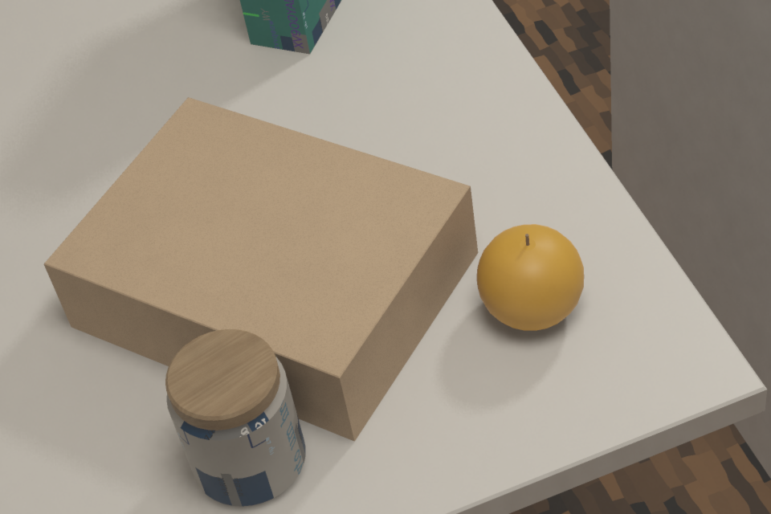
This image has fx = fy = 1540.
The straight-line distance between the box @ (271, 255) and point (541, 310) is 7.9in.
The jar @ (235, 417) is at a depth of 39.5in.
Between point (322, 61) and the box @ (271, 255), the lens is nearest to the box @ (271, 255).
